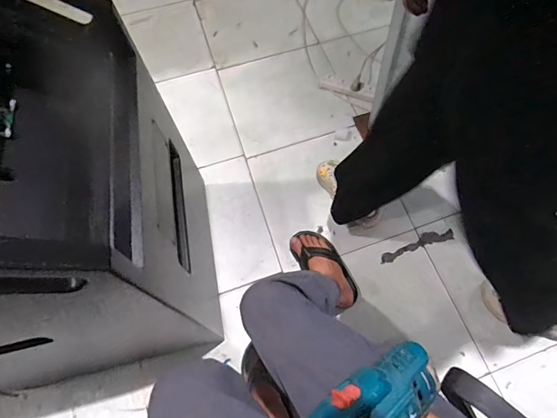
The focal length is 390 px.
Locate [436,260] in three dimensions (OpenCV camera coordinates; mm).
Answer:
(436, 137, 1040)

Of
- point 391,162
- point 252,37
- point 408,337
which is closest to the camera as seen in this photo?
point 391,162

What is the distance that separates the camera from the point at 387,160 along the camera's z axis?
2.865 ft

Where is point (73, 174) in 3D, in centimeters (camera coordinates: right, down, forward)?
(-34.7, -6.3, 69.7)

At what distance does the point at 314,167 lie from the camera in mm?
1202

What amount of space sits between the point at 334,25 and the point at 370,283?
0.942 meters

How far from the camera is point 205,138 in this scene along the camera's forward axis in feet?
4.159

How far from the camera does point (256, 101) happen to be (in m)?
1.327

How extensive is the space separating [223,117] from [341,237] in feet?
1.886

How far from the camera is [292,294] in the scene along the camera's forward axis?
61.2cm

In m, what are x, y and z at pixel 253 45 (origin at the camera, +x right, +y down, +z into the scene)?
(-0.086, -0.605, 1.401)

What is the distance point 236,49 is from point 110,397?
3.713 ft

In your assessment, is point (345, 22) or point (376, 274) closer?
point (376, 274)

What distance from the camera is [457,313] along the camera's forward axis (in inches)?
38.40

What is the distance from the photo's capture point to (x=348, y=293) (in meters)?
0.968

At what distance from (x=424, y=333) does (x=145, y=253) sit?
0.732 metres

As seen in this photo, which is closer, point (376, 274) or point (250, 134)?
point (376, 274)

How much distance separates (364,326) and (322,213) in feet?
1.067

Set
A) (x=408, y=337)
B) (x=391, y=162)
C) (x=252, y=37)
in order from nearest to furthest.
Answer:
(x=391, y=162) → (x=408, y=337) → (x=252, y=37)

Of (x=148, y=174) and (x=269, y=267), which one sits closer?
(x=148, y=174)

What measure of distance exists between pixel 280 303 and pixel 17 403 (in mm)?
800

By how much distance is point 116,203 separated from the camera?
22.71 inches

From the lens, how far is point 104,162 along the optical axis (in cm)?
60.9
